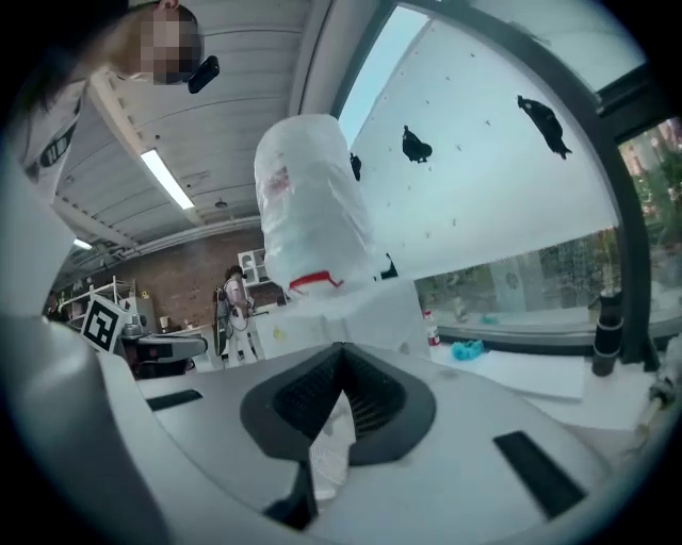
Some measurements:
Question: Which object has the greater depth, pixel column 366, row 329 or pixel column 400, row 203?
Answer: Looks like pixel column 400, row 203.

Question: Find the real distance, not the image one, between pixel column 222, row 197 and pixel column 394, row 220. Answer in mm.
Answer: Straight line: 3141 millimetres.

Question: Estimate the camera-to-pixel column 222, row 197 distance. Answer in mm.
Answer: That's 2461 millimetres.

